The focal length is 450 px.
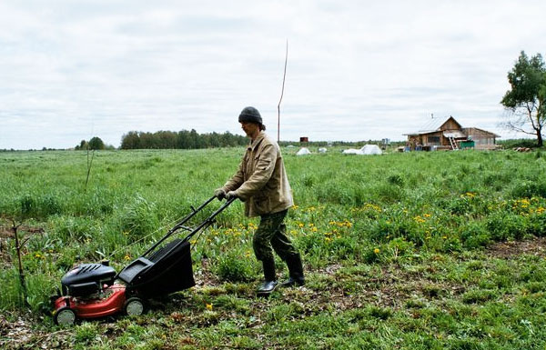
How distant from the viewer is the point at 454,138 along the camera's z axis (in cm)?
6200

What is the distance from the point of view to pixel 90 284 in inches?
197

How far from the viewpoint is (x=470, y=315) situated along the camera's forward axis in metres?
5.01

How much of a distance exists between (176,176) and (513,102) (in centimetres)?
5145

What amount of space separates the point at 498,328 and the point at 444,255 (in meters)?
2.72

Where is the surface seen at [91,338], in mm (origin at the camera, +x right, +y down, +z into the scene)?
(-1940, 1751, 4801)

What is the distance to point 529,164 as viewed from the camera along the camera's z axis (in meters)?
18.5

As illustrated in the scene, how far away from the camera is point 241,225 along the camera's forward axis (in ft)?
30.3

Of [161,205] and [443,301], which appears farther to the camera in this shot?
[161,205]

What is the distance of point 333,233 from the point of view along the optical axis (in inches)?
332

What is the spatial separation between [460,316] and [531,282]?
162 cm

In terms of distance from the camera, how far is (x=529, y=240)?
7980 mm

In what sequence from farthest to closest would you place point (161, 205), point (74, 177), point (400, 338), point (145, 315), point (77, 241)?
point (74, 177) → point (161, 205) → point (77, 241) → point (145, 315) → point (400, 338)

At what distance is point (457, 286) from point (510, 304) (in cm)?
79

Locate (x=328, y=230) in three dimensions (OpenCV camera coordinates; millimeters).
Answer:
(1080, 1072, 8672)

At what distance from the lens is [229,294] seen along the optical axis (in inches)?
239

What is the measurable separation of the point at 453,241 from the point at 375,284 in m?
2.27

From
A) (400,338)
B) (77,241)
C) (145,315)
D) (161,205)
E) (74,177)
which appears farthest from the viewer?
(74,177)

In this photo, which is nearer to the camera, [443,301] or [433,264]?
[443,301]

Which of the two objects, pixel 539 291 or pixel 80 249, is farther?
pixel 80 249

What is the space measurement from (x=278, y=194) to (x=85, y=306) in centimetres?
261

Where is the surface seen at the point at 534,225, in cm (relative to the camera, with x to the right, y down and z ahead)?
(486, 93, 835)

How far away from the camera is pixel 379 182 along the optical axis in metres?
13.6
